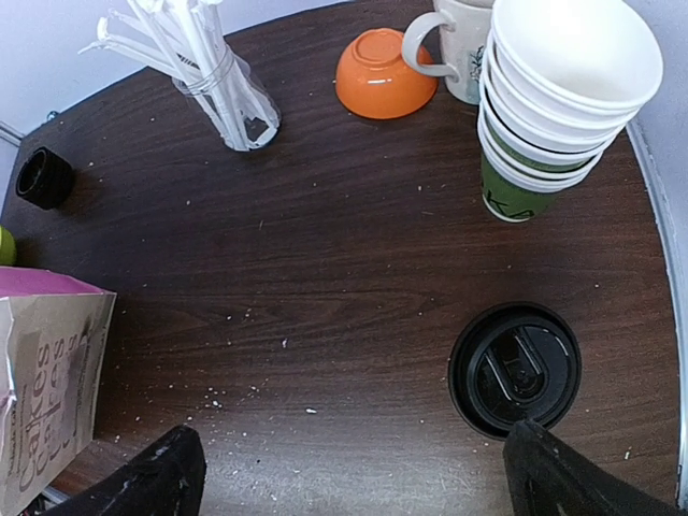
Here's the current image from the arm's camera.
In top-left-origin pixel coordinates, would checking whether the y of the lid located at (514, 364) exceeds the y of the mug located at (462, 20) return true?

Yes.

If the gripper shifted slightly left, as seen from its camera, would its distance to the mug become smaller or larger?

Larger.

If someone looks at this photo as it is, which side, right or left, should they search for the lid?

Right.

